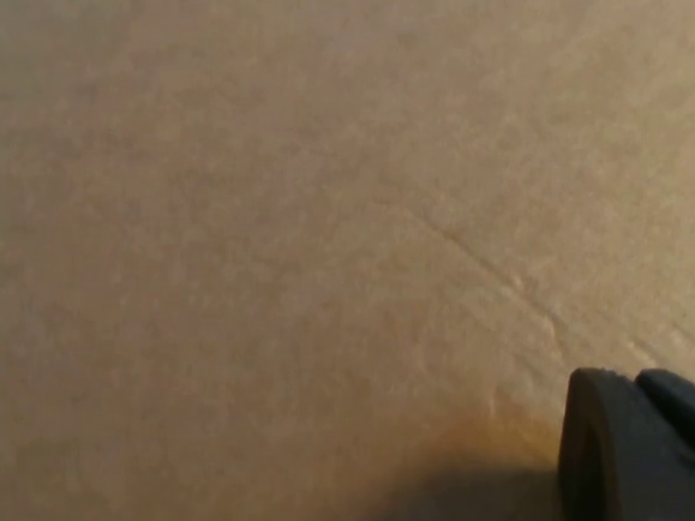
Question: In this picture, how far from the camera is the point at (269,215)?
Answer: 187 mm.

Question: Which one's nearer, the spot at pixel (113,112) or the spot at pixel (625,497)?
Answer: The spot at pixel (625,497).

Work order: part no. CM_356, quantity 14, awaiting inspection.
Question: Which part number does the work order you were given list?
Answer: CM_356

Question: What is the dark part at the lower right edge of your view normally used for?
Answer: It looks like part of a gripper, which is used for grasping and holding things.

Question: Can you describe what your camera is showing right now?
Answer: A plain tan-brown surface with a few faint creases fills most of the view, with a dark gripper finger or jaw at the lower right and a dark shadow beside it.

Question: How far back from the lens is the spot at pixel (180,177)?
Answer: 190 mm.

